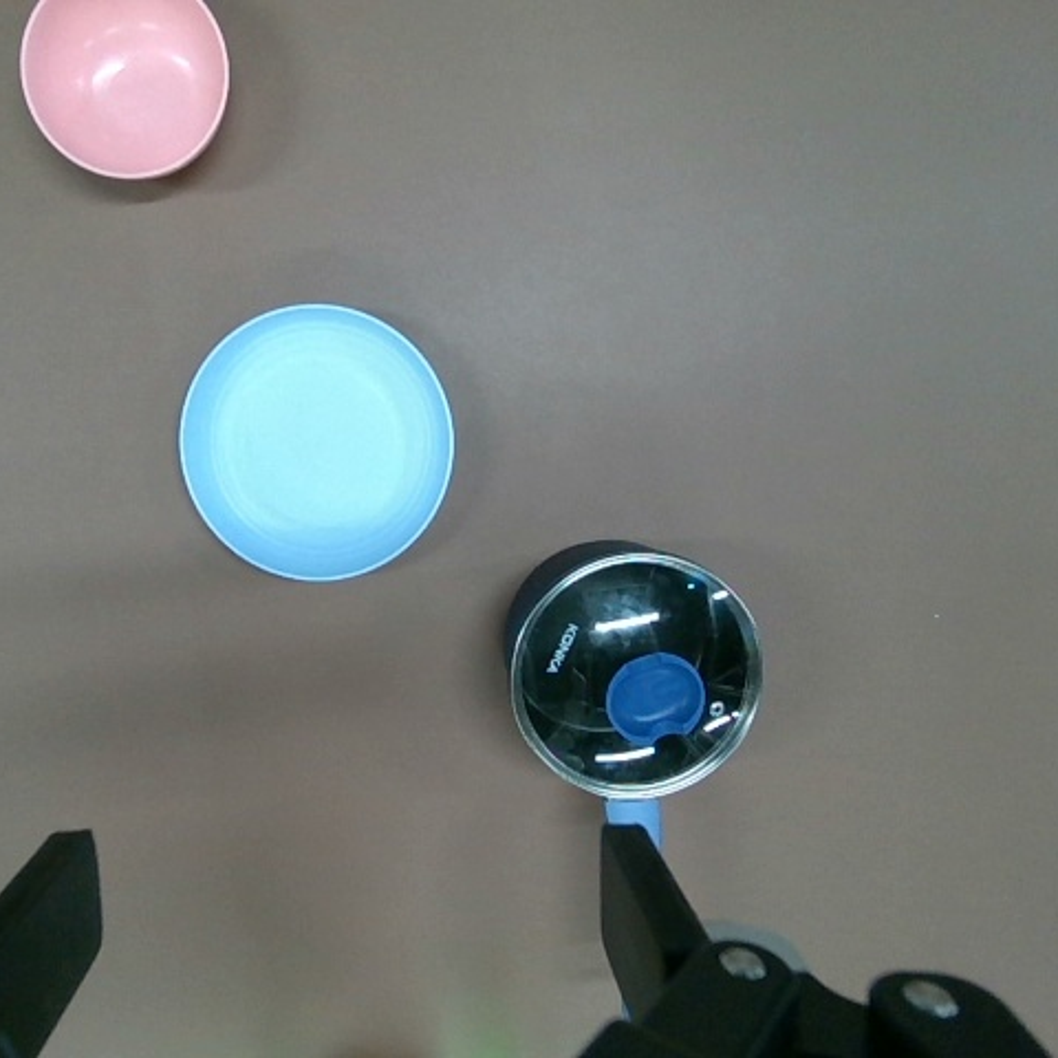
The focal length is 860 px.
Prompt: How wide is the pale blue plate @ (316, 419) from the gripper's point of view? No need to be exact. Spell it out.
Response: one hundred ninety-eight millimetres

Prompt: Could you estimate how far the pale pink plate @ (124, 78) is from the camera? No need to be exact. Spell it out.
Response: five hundred ninety-two millimetres

